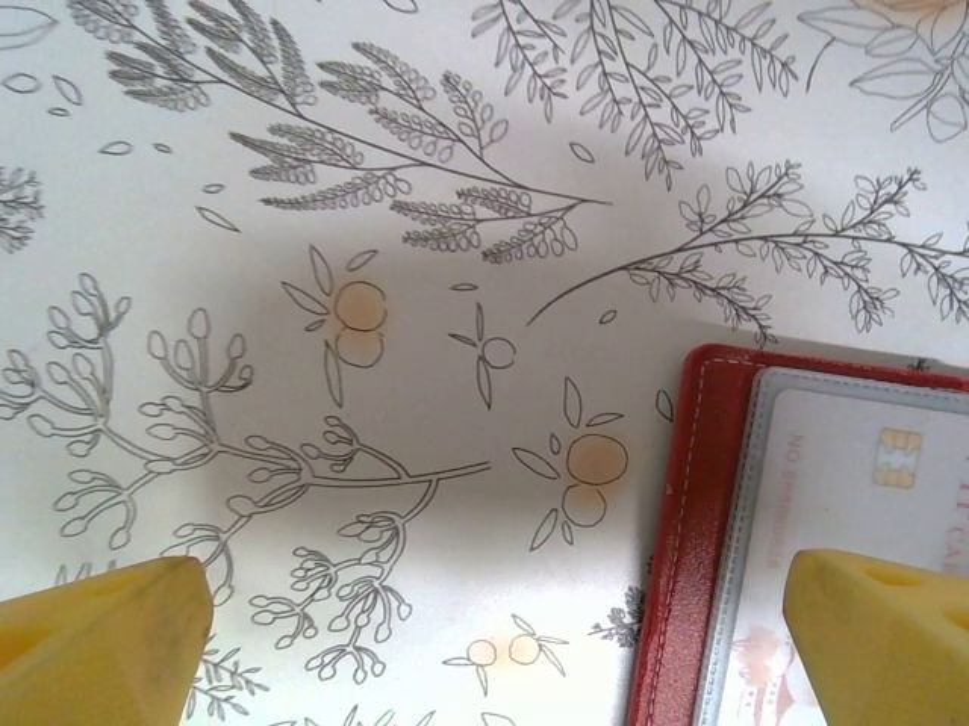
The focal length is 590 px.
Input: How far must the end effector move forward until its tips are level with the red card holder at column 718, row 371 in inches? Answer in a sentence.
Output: The axial distance from the jaws to the red card holder is 1.5 inches.
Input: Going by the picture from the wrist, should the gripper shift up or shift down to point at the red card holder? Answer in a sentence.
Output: Judging by the wrist camera, the tool tip reaches alignment with the red card holder by moving up.
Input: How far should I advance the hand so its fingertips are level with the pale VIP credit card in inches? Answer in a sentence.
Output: Along the gripper's pointing direction, the pale VIP credit card lies ahead of the fingertips by 1.1 inches.
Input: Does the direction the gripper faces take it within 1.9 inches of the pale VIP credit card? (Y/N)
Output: N
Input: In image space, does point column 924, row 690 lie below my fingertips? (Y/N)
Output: Y.
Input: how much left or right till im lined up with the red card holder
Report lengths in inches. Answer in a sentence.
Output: For the fingers to line up with the red card holder, the hand should shift 1.8 inches to the right.
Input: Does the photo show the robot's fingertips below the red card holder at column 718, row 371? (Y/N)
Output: Y.
